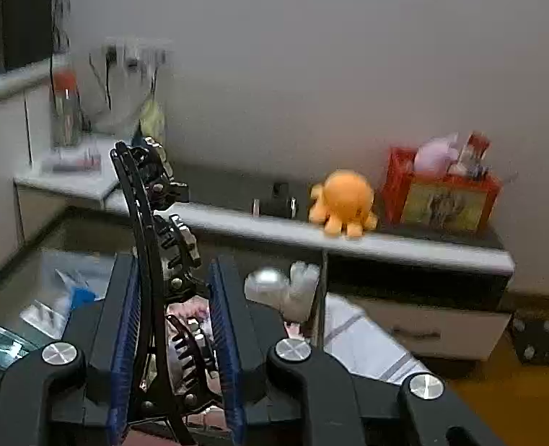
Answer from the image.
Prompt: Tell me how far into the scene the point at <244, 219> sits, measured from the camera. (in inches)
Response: 45.8 in.

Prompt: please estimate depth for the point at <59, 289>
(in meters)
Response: 0.323 m.

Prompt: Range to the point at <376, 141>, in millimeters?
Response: 1369 mm.

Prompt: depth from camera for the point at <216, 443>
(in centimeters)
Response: 24.8 cm.

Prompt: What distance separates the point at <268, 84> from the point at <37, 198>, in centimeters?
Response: 76.9 cm.

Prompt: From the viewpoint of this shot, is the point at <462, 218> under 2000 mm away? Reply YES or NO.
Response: YES.

